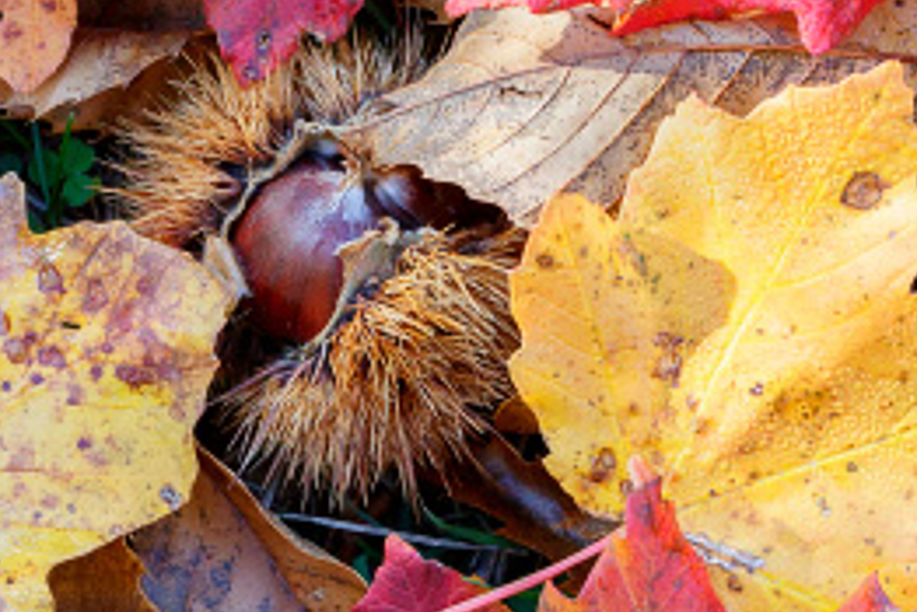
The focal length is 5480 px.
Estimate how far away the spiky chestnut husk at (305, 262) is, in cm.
67.2
